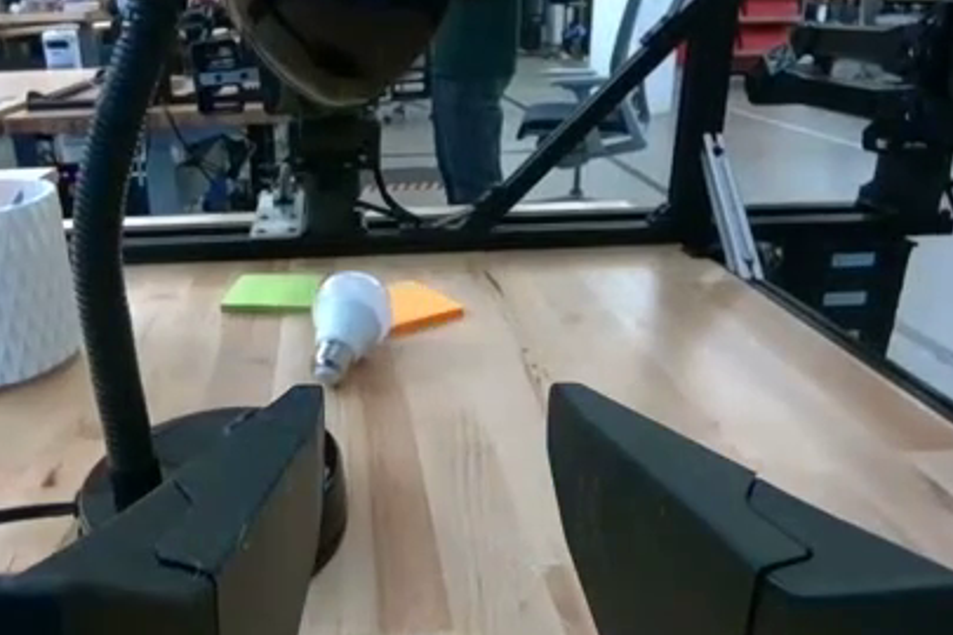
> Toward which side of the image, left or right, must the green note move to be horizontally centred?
Right
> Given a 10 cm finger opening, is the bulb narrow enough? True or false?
True
